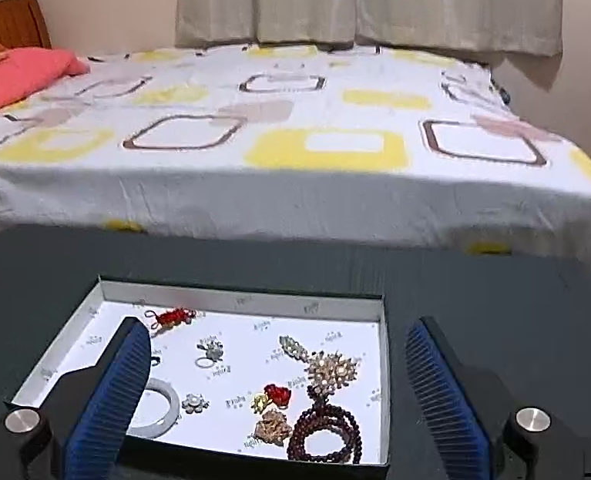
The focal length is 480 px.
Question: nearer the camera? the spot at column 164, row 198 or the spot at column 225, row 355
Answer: spot at column 225, row 355

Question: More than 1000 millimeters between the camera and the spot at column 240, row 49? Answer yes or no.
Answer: yes

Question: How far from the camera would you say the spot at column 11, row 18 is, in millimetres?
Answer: 1840

